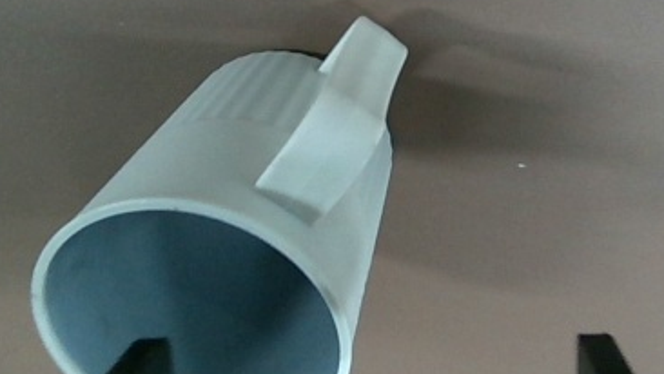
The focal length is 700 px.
In the camera picture, the vertical way to aim at the cup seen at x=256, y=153 is up.
Looking down the gripper's axis, the fingertips are behind the cup by 27 millimeters.
Compared with the fingertips, the cup sits off to the side by 33 millimeters to the left.
